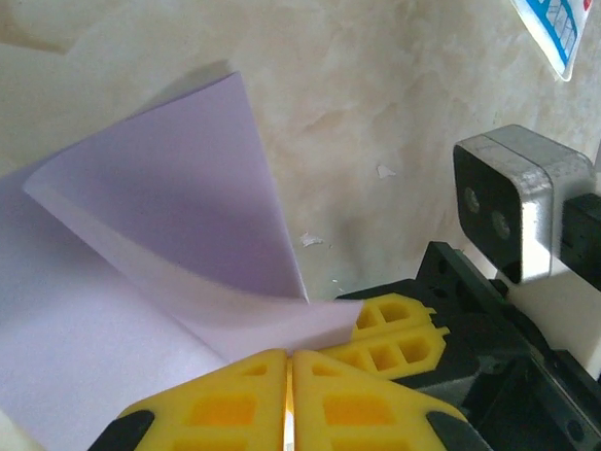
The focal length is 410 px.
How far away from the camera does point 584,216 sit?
112mm

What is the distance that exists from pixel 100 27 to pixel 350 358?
12.4cm

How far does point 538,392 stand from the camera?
0.447ft

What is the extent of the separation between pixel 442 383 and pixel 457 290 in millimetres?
52

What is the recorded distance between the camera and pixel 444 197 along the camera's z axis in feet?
0.782

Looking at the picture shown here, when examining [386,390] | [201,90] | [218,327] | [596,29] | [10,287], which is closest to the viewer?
[386,390]

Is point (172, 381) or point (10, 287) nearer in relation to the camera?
point (10, 287)

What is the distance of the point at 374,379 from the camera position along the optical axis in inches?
2.99

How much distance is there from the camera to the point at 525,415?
14.1 centimetres

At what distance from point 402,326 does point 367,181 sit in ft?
0.213

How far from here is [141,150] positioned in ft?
0.350

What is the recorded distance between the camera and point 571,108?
370mm

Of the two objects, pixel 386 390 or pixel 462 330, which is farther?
pixel 462 330

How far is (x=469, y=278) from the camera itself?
0.561 feet

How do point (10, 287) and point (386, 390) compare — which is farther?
point (10, 287)

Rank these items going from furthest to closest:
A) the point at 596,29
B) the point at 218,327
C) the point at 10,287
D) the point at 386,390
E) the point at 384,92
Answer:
the point at 596,29 > the point at 384,92 > the point at 218,327 > the point at 10,287 > the point at 386,390

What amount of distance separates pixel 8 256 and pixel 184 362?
6.6 centimetres

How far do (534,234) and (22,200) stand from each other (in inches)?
5.42

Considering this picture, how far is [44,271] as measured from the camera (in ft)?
0.319

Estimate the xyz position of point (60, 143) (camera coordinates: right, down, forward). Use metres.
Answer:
(-0.057, -0.019, 0.093)

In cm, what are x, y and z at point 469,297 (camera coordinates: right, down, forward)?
(6.8, 2.8, 16.3)

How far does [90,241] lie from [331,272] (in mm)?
105

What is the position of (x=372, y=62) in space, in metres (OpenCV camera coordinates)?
(0.029, -0.066, 0.163)
